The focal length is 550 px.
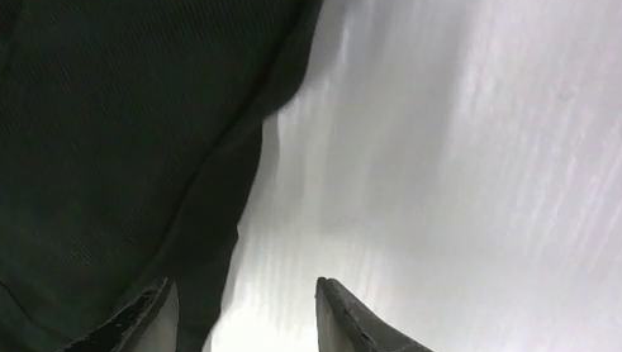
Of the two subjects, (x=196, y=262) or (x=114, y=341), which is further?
(x=196, y=262)

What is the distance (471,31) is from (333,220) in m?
0.06

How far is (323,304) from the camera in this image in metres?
0.13

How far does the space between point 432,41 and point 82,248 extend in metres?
0.12

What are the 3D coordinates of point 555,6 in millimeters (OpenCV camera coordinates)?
(58, -40, 142)

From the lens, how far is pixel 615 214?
0.16 m

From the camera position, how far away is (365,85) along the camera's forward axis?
15.2cm

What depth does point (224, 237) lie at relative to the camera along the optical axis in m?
0.17

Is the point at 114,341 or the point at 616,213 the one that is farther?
the point at 616,213

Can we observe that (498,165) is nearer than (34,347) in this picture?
Yes

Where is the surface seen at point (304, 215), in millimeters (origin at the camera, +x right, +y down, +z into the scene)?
(-2, 12, 167)

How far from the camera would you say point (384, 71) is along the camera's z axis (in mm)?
150

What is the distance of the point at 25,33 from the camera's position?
5.57 inches

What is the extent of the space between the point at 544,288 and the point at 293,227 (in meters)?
0.08

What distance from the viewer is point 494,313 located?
0.17 meters

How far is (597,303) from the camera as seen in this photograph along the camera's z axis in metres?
0.17

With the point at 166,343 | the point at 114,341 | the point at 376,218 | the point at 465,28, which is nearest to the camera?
the point at 114,341

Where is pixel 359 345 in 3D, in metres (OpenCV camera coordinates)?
(0.008, 0.029, 0.094)

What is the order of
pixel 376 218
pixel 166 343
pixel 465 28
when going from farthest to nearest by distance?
1. pixel 376 218
2. pixel 465 28
3. pixel 166 343

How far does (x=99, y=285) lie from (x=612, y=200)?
151mm

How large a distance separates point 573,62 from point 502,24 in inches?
0.80

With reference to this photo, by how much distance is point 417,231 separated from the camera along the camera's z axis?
166 millimetres

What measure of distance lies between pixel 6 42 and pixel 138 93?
38 mm
